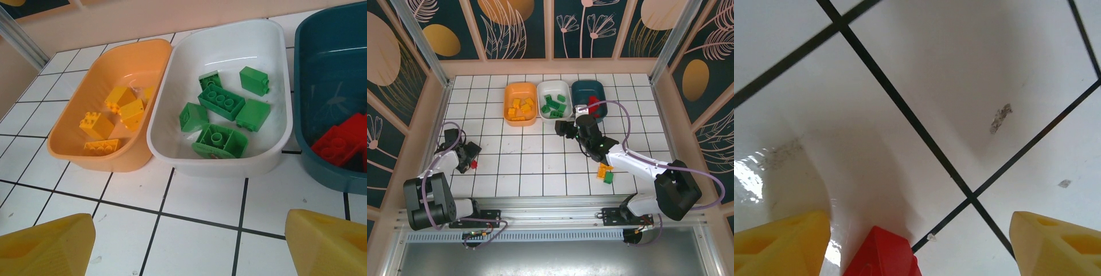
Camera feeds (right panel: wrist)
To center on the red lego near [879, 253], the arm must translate left.
